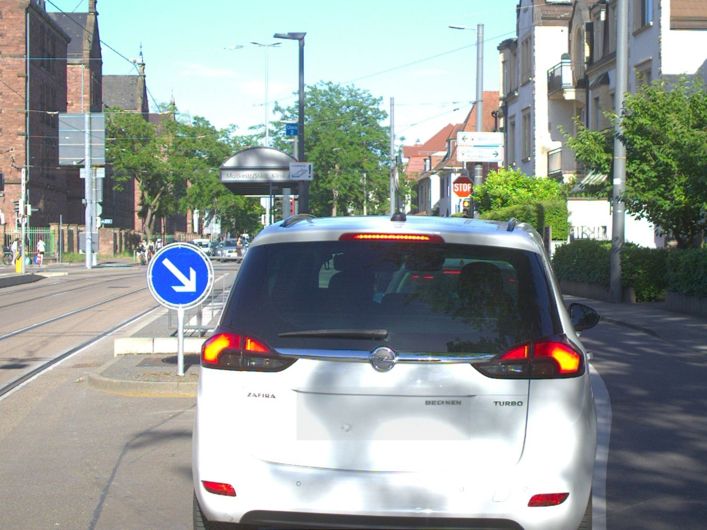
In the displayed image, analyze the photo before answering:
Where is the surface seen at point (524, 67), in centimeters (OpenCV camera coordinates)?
(844, -972, 7473)

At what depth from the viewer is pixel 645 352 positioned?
21.0 metres

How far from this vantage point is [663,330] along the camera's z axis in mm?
25295

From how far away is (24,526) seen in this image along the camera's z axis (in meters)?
8.05

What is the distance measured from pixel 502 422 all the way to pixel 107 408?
7.75 m

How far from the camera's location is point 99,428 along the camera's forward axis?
40.0 feet

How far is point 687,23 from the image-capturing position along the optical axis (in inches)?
1942

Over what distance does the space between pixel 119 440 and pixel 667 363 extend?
9806 mm

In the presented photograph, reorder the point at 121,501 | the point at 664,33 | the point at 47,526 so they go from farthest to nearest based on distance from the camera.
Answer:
1. the point at 664,33
2. the point at 121,501
3. the point at 47,526

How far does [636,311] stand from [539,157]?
38536 millimetres

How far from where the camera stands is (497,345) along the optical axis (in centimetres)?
623

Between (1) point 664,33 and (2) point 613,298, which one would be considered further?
(1) point 664,33

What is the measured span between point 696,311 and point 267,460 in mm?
24340

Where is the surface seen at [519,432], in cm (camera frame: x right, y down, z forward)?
(68, 69, 624)

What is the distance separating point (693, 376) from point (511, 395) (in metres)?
11.8

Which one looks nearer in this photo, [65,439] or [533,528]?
[533,528]

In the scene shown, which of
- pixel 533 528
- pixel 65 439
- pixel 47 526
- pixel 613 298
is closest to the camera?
pixel 533 528

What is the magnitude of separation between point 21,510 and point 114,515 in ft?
2.04

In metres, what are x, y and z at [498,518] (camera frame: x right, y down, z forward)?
(0.59, 1.03, 6.18)

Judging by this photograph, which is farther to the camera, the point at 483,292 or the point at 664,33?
the point at 664,33

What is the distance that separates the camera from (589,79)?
217 ft

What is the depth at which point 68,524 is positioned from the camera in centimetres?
805

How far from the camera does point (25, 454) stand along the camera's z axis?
423 inches
